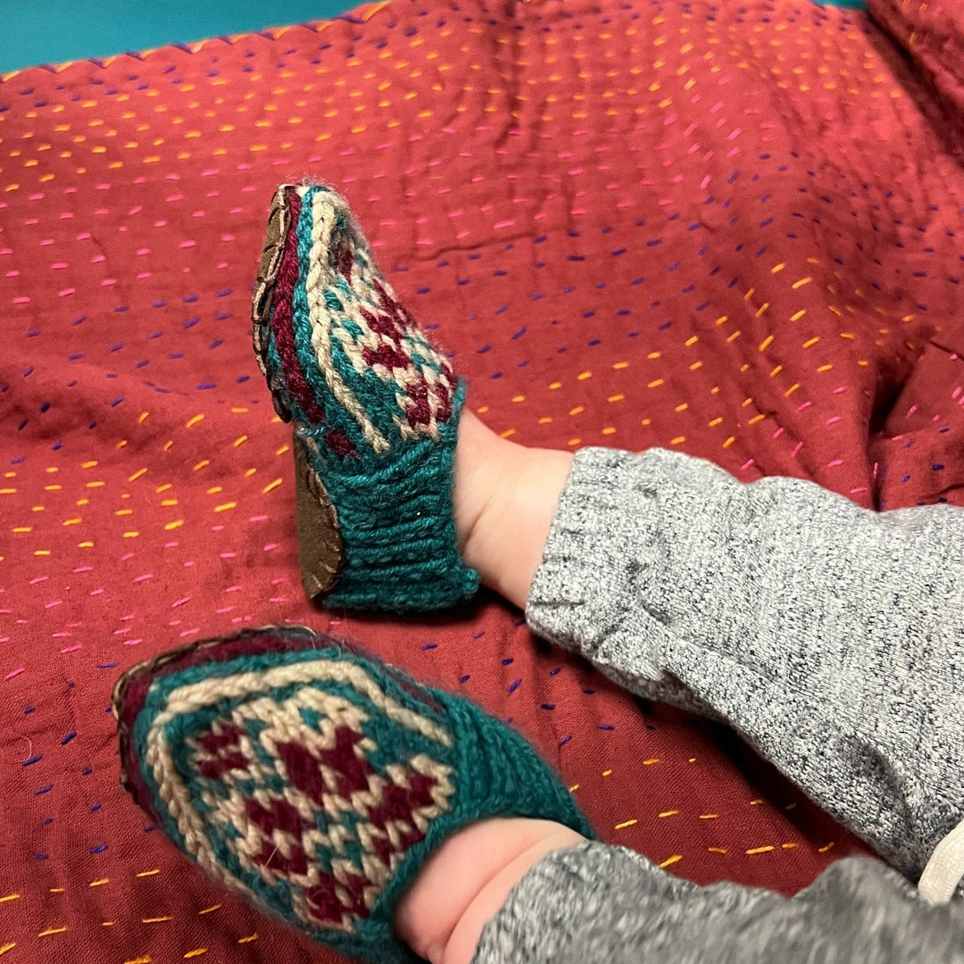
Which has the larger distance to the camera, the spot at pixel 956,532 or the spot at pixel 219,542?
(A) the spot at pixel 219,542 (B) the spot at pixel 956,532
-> (A)
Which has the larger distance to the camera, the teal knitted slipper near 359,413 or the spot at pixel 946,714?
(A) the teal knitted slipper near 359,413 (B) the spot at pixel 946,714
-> (A)
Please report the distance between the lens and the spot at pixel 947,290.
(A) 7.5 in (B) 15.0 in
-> (B)
